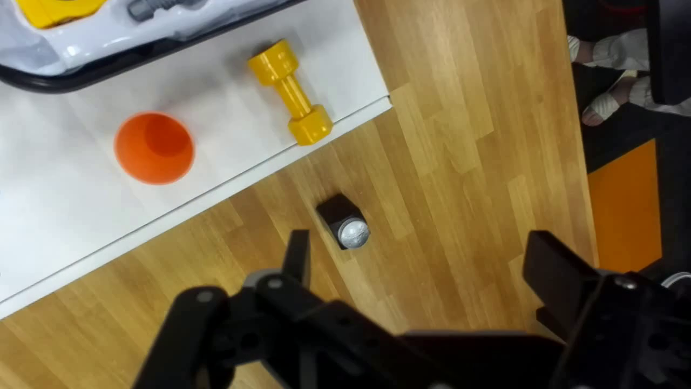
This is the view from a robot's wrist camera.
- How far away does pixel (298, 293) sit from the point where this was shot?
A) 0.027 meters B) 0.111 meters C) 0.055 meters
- B)
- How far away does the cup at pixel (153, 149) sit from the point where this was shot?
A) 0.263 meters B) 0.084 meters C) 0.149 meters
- A)
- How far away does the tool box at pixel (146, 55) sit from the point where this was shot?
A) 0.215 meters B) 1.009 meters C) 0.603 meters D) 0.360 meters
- A)
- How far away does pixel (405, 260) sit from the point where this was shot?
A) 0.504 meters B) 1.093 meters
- A)
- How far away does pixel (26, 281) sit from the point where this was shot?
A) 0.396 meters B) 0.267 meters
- B)
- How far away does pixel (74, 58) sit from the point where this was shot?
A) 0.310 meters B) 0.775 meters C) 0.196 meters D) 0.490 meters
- C)
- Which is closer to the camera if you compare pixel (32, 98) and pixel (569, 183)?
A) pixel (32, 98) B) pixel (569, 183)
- A)
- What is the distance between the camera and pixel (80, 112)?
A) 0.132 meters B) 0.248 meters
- B)
